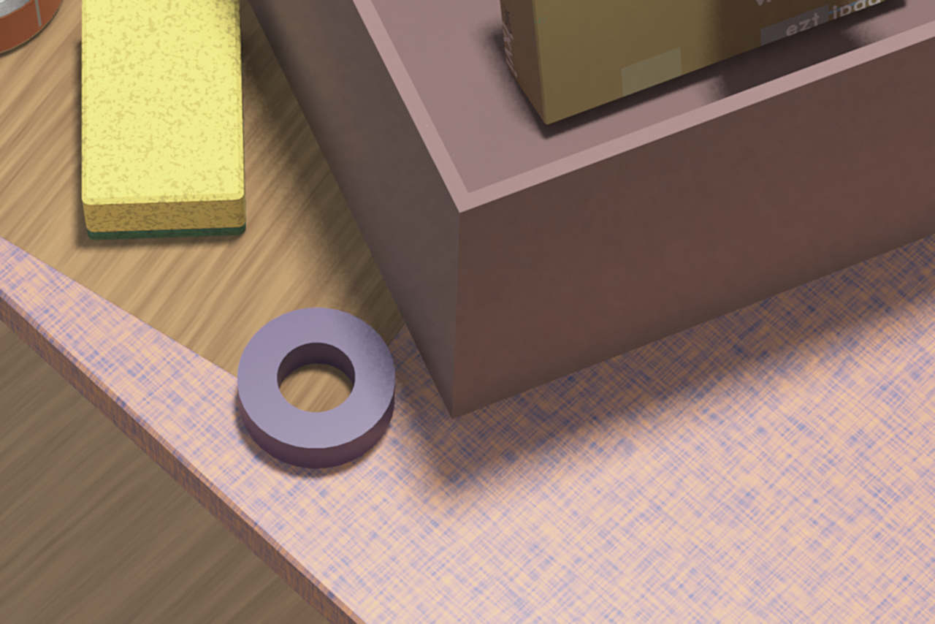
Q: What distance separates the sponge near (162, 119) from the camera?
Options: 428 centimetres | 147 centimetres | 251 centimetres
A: 147 centimetres
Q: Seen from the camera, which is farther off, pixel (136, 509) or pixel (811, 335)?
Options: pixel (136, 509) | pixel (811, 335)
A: pixel (136, 509)
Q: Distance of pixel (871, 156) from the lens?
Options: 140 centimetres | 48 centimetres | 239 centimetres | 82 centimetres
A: 140 centimetres
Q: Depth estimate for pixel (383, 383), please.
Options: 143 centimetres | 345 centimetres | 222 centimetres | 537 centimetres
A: 143 centimetres
